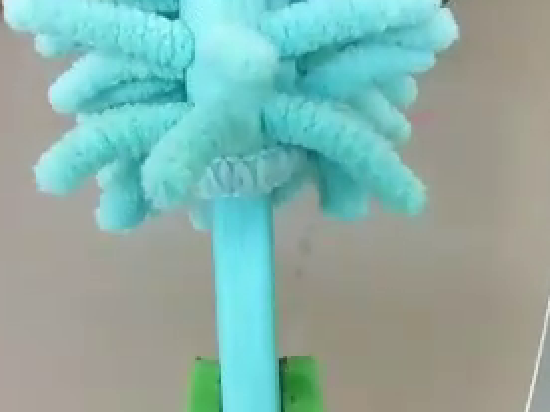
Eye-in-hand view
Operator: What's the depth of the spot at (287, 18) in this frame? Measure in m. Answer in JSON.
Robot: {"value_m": 0.104}
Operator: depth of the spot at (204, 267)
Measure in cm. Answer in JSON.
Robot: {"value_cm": 58.5}
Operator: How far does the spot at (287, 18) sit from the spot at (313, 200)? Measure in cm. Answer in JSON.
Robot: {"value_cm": 48.8}
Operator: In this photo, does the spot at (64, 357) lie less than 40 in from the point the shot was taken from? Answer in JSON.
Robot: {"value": true}
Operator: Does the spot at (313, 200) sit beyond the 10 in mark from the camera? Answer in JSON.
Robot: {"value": true}
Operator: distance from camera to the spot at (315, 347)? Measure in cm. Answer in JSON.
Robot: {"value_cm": 59.3}
